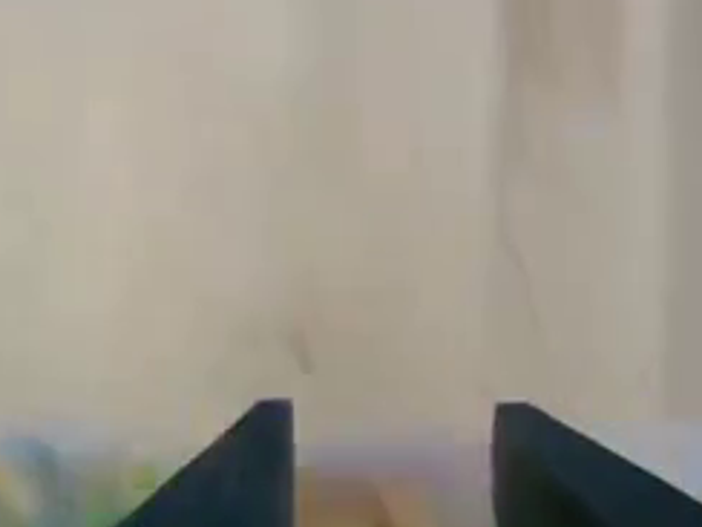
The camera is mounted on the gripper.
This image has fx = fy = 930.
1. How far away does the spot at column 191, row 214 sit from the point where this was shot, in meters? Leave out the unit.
0.237
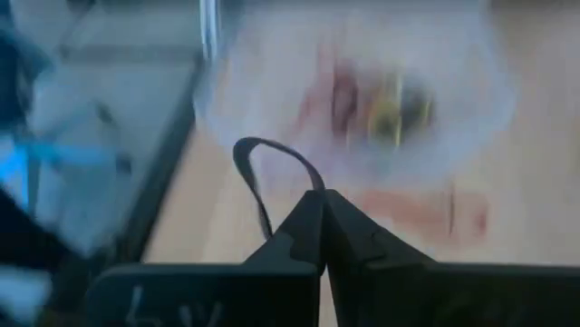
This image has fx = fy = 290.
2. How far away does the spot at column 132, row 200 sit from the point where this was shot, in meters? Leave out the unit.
0.259
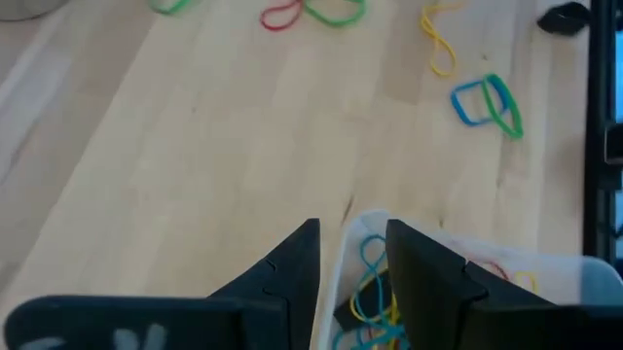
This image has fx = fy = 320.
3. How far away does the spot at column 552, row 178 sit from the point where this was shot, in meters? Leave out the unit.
0.318
